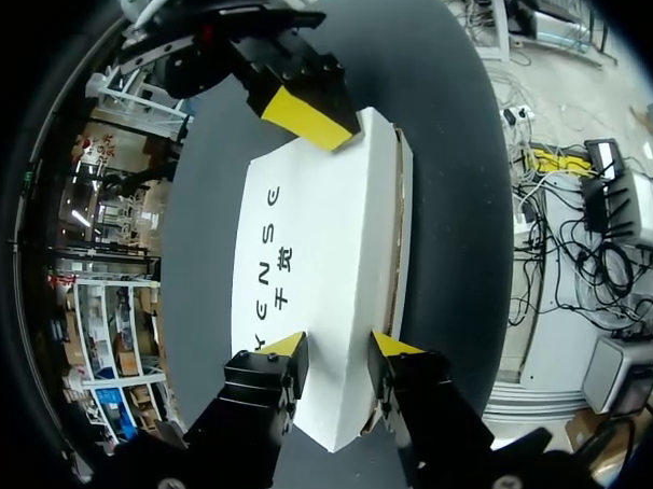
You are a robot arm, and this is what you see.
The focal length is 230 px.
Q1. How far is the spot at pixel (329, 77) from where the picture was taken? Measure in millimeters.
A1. Approx. 86 millimetres

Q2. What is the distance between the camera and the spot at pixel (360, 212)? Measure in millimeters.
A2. Approx. 108 millimetres

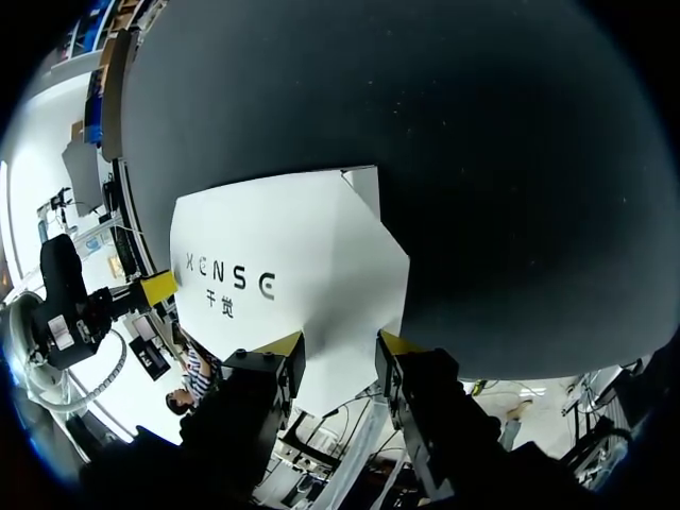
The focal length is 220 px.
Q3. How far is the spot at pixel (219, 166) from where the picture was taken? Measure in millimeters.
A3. Approx. 191 millimetres

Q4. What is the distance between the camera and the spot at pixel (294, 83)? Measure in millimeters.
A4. Approx. 124 millimetres

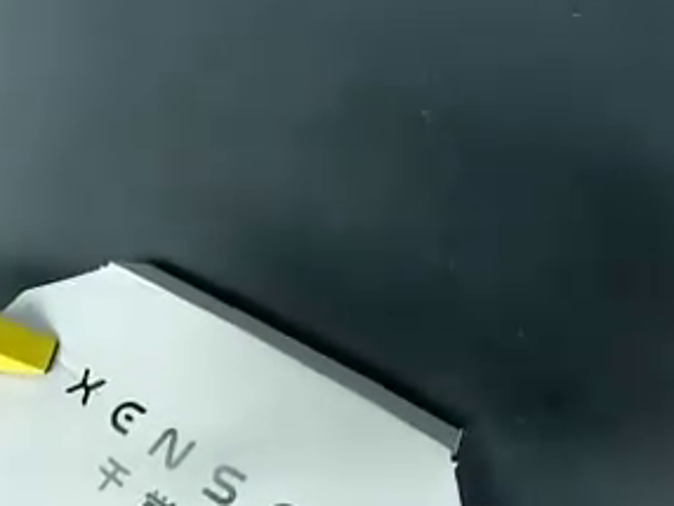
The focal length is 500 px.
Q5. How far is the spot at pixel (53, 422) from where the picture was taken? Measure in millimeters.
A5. Approx. 168 millimetres

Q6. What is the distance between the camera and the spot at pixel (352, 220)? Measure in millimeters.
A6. Approx. 237 millimetres

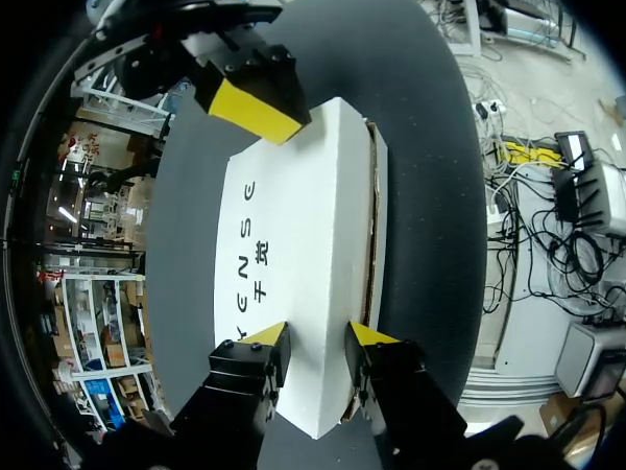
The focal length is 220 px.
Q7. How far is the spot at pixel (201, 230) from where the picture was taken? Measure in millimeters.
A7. Approx. 308 millimetres

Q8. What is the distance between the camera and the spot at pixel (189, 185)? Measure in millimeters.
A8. Approx. 360 millimetres

